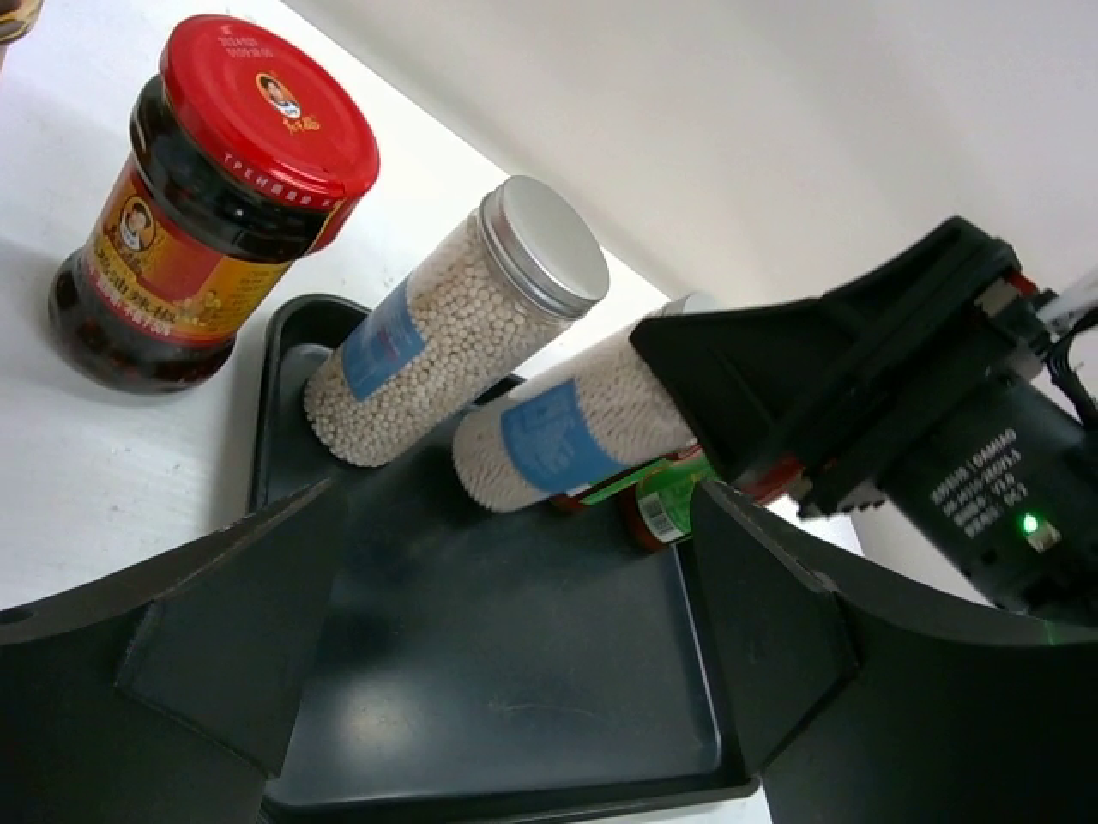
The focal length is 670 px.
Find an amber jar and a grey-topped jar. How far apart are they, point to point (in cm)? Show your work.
Amber jar: at (253, 162), depth ≈ 18.1 cm
Grey-topped jar: at (520, 270), depth ≈ 23.5 cm
Difference across the image ≈ 7.4 cm
Depth difference = 23.5 − 18.1 = 5.4 cm
Distance = √(difference across the image² + depth difference²) = √(7.4² + 5.4²) = 9.2 cm
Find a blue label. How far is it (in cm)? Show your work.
Position in the image: (555, 450)
Edge pixels: (536, 397), (579, 485)
Size in the image = √((579 − 536)² + (485 − 397)²) = 98 px
Actual size ≈ 4.6 cm
Depth = focal length × actual size / size in the image = 670 × 4.6 / 98 = 31.4 cm
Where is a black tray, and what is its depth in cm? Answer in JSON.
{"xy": [512, 673], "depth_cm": 33.5}
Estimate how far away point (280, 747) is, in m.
0.12
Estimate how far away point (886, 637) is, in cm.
6.7
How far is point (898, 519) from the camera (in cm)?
84.7
